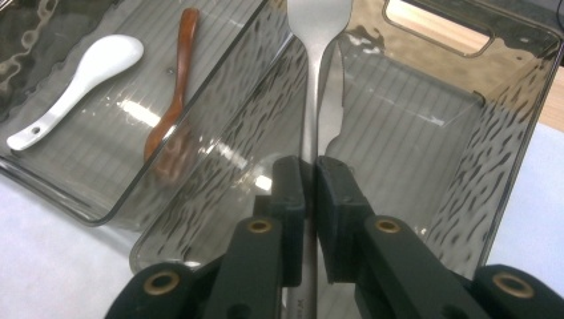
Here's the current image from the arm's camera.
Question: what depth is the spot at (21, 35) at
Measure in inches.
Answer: 8.9 inches

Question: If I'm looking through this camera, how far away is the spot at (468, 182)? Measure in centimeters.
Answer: 20.3 centimeters

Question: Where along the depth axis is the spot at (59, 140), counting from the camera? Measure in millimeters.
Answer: 241 millimeters

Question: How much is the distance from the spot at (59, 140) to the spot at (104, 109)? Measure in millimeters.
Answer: 43 millimeters

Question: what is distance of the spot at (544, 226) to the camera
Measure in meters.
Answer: 0.223 meters

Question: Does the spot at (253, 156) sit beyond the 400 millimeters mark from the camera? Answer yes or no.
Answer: no

